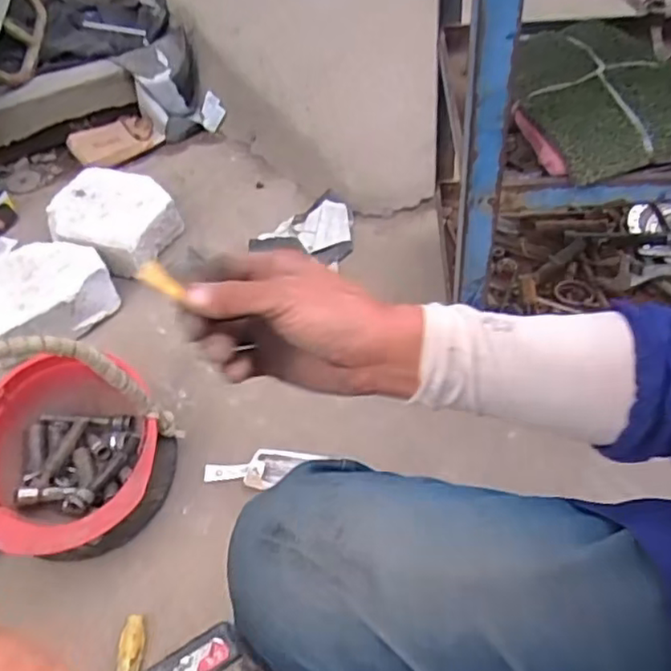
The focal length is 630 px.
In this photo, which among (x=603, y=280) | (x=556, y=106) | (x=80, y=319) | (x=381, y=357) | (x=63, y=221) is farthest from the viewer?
(x=63, y=221)

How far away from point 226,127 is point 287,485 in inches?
52.78

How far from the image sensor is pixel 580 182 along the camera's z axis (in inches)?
26.47

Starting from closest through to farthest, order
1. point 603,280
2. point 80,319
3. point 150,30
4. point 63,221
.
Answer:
point 603,280
point 80,319
point 63,221
point 150,30

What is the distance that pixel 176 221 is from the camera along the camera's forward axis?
4.253 feet

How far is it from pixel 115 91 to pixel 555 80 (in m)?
1.22

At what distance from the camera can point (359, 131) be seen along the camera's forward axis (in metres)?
1.49

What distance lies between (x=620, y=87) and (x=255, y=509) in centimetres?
68.0

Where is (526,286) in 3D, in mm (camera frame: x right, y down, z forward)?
(320, -83, 1035)

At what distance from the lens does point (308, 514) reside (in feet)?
1.29

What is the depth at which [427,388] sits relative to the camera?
0.40 meters

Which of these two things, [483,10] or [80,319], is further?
[80,319]

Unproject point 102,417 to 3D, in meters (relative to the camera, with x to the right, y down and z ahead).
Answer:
(-0.343, 0.119, 0.959)

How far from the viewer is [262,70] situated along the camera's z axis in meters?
1.56

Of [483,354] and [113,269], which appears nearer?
[483,354]

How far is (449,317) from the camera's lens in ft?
1.33

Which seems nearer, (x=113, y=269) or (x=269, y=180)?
(x=113, y=269)

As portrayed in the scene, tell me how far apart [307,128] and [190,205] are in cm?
34.6

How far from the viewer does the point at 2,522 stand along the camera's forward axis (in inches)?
30.89

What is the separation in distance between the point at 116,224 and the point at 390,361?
3.335 ft

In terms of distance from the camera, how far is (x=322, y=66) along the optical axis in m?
1.52

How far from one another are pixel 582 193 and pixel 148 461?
2.094ft

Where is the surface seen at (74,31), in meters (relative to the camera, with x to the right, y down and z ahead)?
(-0.707, -0.823, 1.671)
